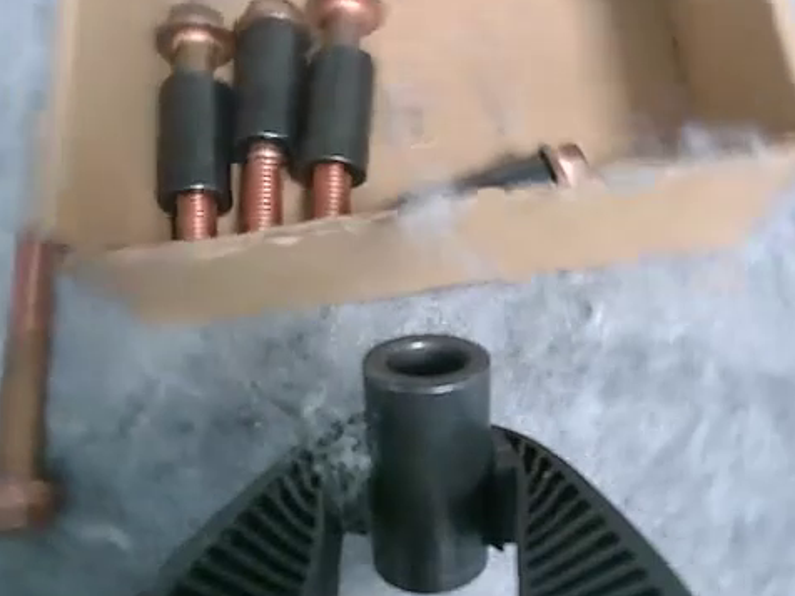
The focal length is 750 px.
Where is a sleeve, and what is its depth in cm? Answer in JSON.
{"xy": [426, 399], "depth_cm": 10.1}
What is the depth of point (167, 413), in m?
0.185
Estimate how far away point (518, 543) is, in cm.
9.9
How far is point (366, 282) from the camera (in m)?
0.180
